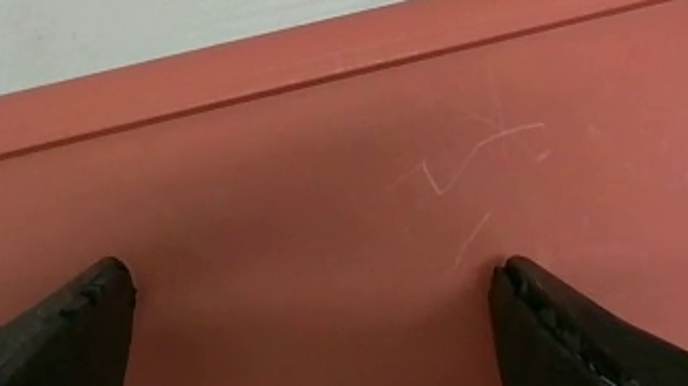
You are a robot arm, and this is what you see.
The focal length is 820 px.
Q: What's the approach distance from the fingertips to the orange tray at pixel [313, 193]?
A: 14 mm
